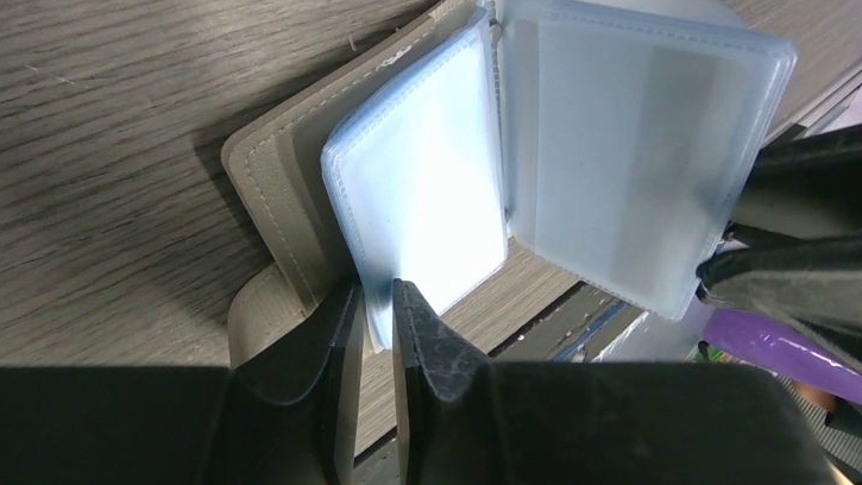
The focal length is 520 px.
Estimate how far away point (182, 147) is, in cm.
10.1
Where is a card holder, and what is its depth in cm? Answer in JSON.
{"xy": [578, 126], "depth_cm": 13.5}
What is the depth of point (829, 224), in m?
0.140
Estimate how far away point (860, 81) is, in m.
0.555
